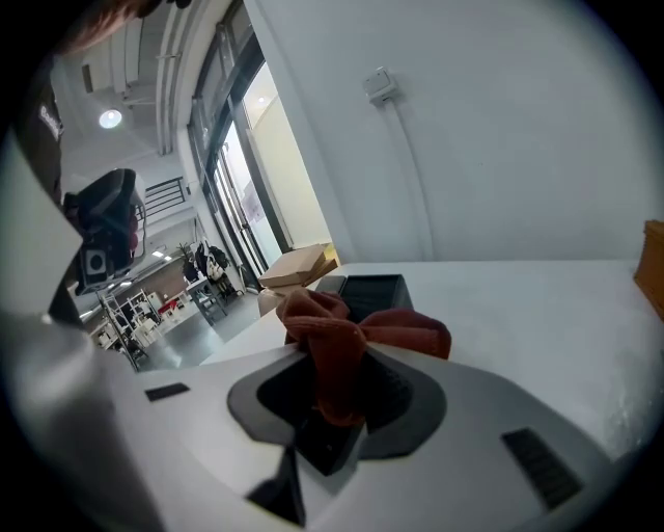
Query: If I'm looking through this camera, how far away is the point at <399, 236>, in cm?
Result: Maybe 47cm.
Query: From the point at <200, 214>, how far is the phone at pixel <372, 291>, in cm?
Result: The distance is about 388cm.
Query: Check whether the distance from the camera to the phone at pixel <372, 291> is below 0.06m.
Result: No
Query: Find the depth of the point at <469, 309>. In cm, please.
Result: Around 19cm.
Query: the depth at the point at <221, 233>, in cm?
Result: The point at <221, 233> sits about 284cm away.
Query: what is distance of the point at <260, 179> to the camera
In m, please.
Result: Roughly 1.26m.
